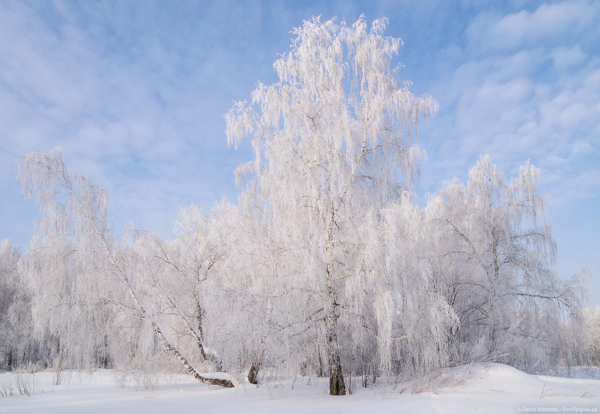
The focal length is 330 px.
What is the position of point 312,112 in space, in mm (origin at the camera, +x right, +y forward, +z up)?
(297, 8156, 2344)

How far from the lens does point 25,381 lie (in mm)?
9461

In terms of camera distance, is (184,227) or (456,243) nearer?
(184,227)

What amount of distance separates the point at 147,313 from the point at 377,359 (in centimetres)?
540

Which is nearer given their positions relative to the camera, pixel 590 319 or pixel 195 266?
pixel 195 266

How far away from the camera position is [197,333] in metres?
8.85

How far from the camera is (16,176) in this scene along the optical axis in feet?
24.9

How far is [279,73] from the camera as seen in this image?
347 inches

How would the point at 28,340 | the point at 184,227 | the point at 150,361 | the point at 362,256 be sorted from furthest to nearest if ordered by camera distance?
the point at 28,340 > the point at 184,227 > the point at 150,361 > the point at 362,256

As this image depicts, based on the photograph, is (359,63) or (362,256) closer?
(362,256)

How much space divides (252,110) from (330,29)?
290cm

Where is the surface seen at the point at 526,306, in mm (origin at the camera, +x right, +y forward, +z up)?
(8419, 12289, -3718)

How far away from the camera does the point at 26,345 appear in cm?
1778

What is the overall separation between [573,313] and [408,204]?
9.79 m

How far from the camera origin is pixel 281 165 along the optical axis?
7844 mm

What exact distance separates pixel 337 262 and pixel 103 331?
6.22 m

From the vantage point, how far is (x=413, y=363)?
8445mm

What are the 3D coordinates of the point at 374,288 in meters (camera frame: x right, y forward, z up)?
(1.42, 6.31, -1.56)

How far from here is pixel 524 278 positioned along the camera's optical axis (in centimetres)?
1263

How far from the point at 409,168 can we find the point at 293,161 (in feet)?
9.43

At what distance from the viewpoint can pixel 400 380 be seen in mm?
8633

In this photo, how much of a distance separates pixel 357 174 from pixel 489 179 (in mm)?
8437

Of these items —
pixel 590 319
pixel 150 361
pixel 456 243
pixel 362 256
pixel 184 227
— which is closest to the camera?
pixel 362 256
